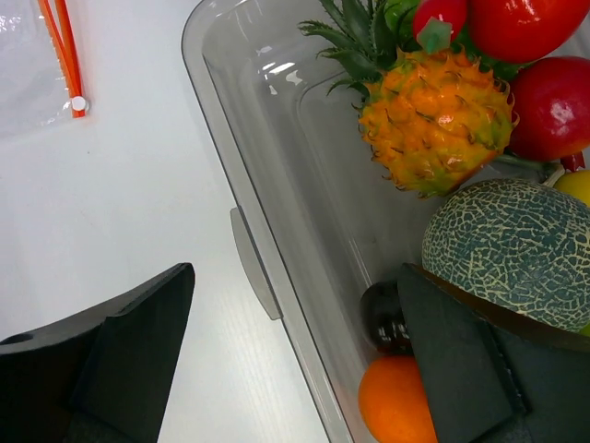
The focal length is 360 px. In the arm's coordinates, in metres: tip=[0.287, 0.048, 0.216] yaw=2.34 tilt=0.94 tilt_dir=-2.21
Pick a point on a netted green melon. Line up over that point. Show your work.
Netted green melon: pixel (509, 239)
Going straight down, the gripper lands at: (340, 256)
Offset right in the picture ≈ 0.111 m
Offset up in the picture ≈ 0.014 m
Picture right, in the arm's axes = (cos(yaw), sin(yaw)) = (cos(2.34), sin(2.34)) = (-0.696, 0.718)
Picture up, in the arm's axes = (-sin(yaw), cos(yaw)) = (-0.718, -0.696)
Move = offset right × picture right + offset up × picture up = 0.111 × (-0.696, 0.718) + 0.014 × (-0.718, -0.696) = (-0.087, 0.070) m
Target = tip + move = (0.287, 0.048) + (-0.087, 0.070) = (0.200, 0.118) m
Distance to move = √((-0.087)² + 0.070²) = 0.112 m
Lined up already (within 0.02 m)? 0.112 ≥ 0.02, so no
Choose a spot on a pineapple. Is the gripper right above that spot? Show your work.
Pineapple: pixel (435, 120)
Going straight down, the gripper lands at: (340, 256)
Offset right in the picture ≈ 0.073 m
Offset up in the picture ≈ 0.092 m
Picture right, in the arm's axes = (cos(yaw), sin(yaw)) = (cos(2.34), sin(2.34)) = (-0.696, 0.718)
Picture up, in the arm's axes = (-sin(yaw), cos(yaw)) = (-0.718, -0.696)
Move = offset right × picture right + offset up × picture up = 0.073 × (-0.696, 0.718) + 0.092 × (-0.718, -0.696) = (-0.117, -0.012) m
Target = tip + move = (0.287, 0.048) + (-0.117, -0.012) = (0.170, 0.036) m
Distance to move = √((-0.117)² + (-0.012)²) = 0.118 m
Lined up (within 0.02 m)? 0.118 ≥ 0.02, so no
